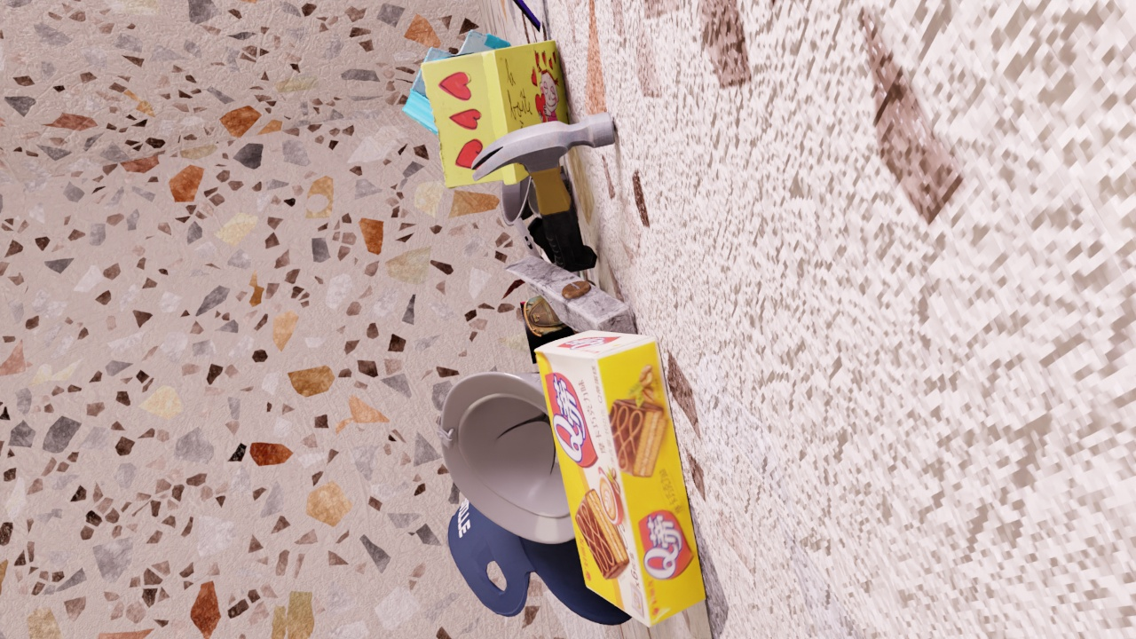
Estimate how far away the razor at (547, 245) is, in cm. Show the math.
Edge pixels: (530, 223), (579, 271)
Real size parallel to the image plane ≈ 10.1 cm
Size in pixels = √((579 - 530)² + (271 - 223)²) = 69 px
Focal length ≈ 810 px
Distance = focal length × real size / size in pixels = 810 × 10.1 / 69 = 118.6 cm
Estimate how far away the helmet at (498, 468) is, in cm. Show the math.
Edge pixels: (488, 371), (525, 539)
Real size parallel to the image plane ≈ 18.2 cm
Size in pixels = √((525 - 488)² + (539 - 371)²) = 172 px
Distance = focal length × real size / size in pixels = 810 × 18.2 / 172 = 85.7 cm
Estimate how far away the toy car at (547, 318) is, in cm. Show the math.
Edge pixels: (522, 317), (591, 288)
Real size parallel to the image plane ≈ 8.8 cm
Size in pixels = √((591 - 522)² + (317 - 288)²) = 75 px
Distance = focal length × real size / size in pixels = 810 × 8.8 / 75 = 95.0 cm
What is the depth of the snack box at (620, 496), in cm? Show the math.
Edge pixels: (592, 329), (652, 625)
Real size parallel to the image plane ≈ 25.7 cm
Size in pixels = √((652 - 592)² + (625 - 329)²) = 302 px
Distance = focal length × real size / size in pixels = 810 × 25.7 / 302 = 68.9 cm
